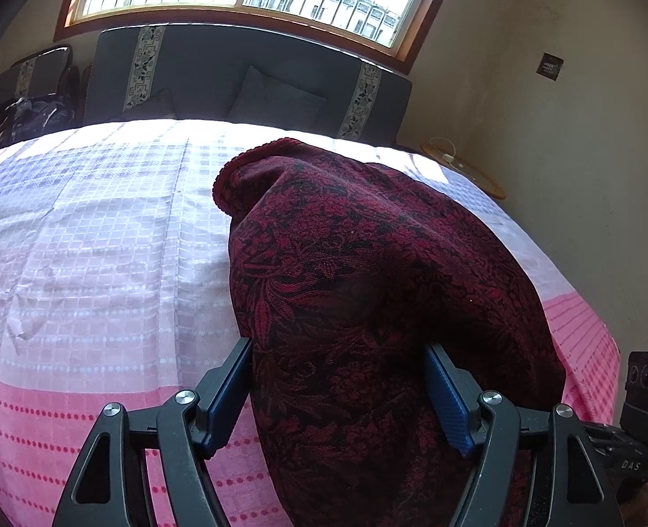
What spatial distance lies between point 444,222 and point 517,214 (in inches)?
67.91

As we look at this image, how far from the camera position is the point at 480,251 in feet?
0.49

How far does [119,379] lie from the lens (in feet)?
0.38

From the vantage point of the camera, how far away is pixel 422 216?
0.15 m

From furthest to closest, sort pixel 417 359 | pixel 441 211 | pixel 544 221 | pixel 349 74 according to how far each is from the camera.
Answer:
pixel 544 221
pixel 349 74
pixel 441 211
pixel 417 359

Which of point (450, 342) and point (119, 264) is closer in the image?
point (450, 342)

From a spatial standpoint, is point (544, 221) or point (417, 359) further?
point (544, 221)

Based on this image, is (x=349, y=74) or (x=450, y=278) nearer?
(x=450, y=278)

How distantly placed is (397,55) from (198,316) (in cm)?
177.5

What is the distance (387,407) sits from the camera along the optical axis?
0.287ft

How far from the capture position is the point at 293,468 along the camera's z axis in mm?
80

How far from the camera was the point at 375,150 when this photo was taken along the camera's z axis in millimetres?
553

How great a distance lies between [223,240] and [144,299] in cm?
8.8

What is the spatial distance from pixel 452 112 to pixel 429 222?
1.90 metres

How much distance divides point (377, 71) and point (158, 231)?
4.384 ft

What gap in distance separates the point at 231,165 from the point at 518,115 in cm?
197.8

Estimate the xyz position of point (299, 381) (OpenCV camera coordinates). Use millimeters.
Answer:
(-9, 41, 91)

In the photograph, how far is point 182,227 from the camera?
0.22m

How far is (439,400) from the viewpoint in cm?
8.2

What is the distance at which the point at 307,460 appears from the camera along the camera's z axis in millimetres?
80

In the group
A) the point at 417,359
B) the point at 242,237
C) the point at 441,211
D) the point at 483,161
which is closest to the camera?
the point at 417,359

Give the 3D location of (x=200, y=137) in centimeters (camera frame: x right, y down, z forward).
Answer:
(-19.3, -19.5, 36.3)

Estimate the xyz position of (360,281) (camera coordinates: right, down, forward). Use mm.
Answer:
(14, 7, 104)
